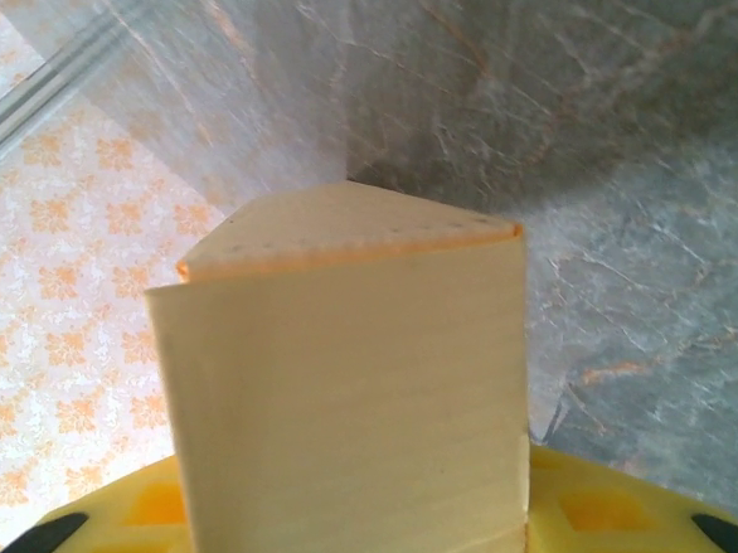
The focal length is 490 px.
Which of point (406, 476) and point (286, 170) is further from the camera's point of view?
point (286, 170)

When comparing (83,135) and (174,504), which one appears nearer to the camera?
(174,504)

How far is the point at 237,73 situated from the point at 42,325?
658mm

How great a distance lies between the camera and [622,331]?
137 mm

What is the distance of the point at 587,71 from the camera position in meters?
0.07

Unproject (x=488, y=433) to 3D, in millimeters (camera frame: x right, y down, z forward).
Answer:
(15, 20, 62)

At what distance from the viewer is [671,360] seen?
13.1cm

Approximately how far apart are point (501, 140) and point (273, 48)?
0.261 ft

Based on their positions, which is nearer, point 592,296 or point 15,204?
point 592,296

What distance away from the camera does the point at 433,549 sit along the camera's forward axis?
63 mm

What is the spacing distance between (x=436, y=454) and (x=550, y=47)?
0.06m

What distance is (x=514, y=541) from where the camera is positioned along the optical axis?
5.6 cm

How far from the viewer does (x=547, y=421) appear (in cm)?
31.5

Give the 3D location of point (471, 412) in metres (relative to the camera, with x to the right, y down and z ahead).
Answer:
(0.013, 0.017, 0.061)

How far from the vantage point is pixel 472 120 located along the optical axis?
105 millimetres

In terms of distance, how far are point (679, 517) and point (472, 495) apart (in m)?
0.03

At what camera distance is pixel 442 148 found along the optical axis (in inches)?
4.87

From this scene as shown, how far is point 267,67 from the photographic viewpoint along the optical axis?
15.9 cm

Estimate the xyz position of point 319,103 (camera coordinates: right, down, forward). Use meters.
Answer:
(-0.016, -0.054, 0.154)

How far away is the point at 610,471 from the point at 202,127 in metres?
0.30

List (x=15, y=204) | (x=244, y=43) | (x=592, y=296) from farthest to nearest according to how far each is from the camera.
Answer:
(x=15, y=204)
(x=244, y=43)
(x=592, y=296)

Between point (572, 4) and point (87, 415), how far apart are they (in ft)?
2.59

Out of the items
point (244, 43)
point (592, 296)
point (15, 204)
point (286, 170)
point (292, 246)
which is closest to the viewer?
point (292, 246)
